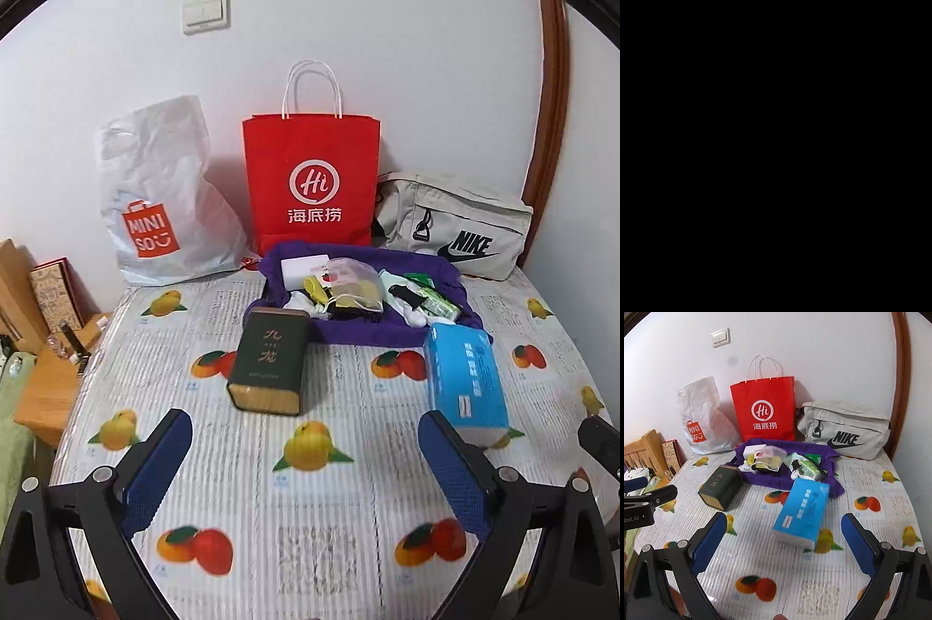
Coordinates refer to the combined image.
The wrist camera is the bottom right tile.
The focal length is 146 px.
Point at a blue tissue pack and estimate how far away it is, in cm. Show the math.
Position in the image: (801, 511)
Opposite edges: (782, 507), (823, 518)
Apparent size = sqrt((823 - 782)^2 + (518 - 507)^2) = 42 px
True size: about 8.9 cm
Depth = focal length * true size / apparent size = 146 * 8.9 / 42 = 30.9 cm
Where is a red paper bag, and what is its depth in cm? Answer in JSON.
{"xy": [765, 411], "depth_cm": 51.2}
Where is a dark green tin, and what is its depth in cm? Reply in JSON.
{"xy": [721, 487], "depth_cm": 35.3}
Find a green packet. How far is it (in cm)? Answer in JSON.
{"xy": [811, 471], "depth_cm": 39.8}
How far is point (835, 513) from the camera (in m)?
0.346
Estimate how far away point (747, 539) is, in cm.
30.7
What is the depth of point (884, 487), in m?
0.391
